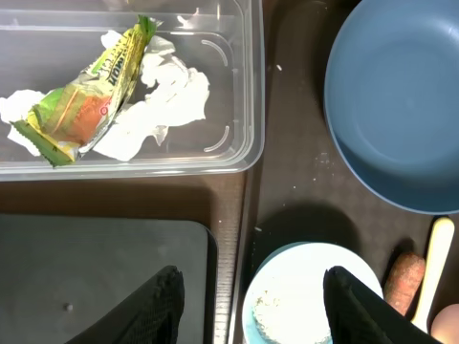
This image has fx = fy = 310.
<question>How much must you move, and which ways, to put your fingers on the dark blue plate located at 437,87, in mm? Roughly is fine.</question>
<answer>Right: 185 mm, up: 14 mm and forward: 242 mm</answer>
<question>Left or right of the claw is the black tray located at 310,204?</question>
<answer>Right</answer>
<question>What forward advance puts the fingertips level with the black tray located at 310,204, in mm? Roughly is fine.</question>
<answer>186 mm</answer>
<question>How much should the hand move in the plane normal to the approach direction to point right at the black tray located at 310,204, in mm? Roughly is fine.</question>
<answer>Right: 57 mm and down: 87 mm</answer>
